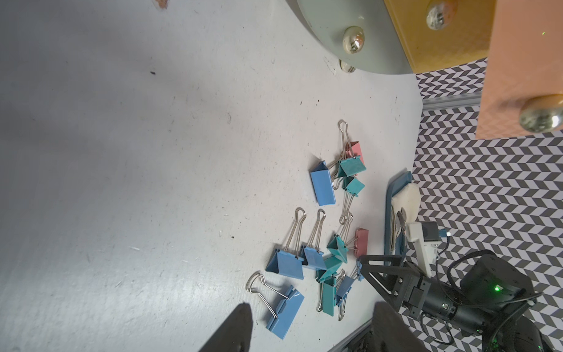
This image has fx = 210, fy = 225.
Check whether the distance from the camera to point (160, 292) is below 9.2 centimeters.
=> No
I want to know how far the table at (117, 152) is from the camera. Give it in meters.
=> About 0.140 meters
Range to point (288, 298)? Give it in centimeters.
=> About 25.1 centimeters
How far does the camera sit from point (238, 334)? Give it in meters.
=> About 0.076 meters
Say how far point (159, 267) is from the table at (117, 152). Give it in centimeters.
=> About 8.0 centimeters
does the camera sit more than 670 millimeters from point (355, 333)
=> No
